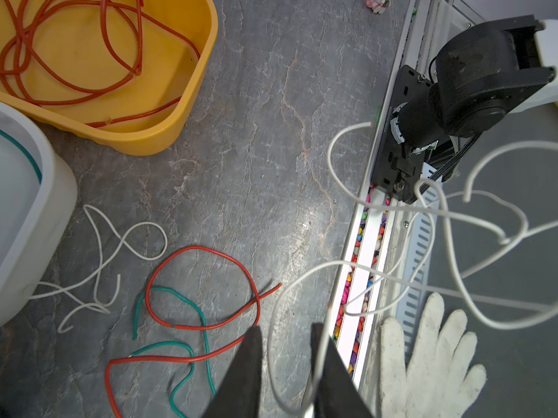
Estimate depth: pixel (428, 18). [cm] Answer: 40.5 centimeters
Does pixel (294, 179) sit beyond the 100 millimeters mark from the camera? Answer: yep
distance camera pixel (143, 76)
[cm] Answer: 24.3 centimeters
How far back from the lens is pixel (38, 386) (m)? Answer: 0.190 meters
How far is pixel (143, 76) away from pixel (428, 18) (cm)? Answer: 47.2 centimeters
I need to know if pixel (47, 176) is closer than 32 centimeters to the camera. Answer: yep
